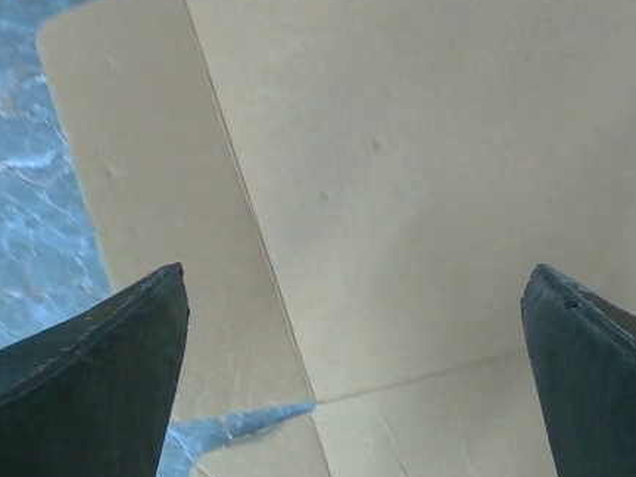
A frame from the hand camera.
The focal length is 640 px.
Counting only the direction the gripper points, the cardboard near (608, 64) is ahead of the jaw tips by 10 cm.
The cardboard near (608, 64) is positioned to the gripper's right.
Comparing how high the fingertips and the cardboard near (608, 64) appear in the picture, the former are lower.
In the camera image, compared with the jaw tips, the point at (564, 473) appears lower.
